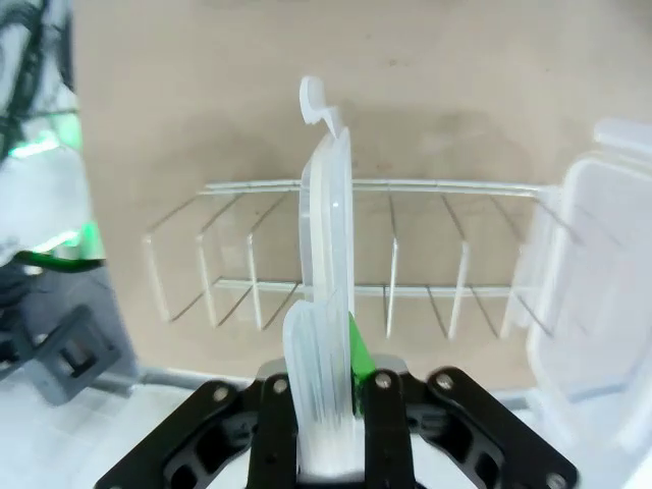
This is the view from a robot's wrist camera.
[request] Is it the lid at 591,254 or the point at 131,82 that's closer to the camera?
Options: the lid at 591,254 | the point at 131,82
[reply] the lid at 591,254
[request] does the point at 537,460 sit closer to the lens than the point at 189,304 does
Options: No | Yes
[reply] Yes
[request] For this image, is the point at 464,32 less than 0.3 m away from the camera?
Options: Yes | No
[reply] Yes
[request] Check whether the distance from the camera to the point at 288,43 exceeds 0.16 m.
Options: Yes | No
[reply] Yes
[request] How far away from the viewer does the point at 541,233 sit?
Options: 0.266 m | 0.127 m
[reply] 0.266 m
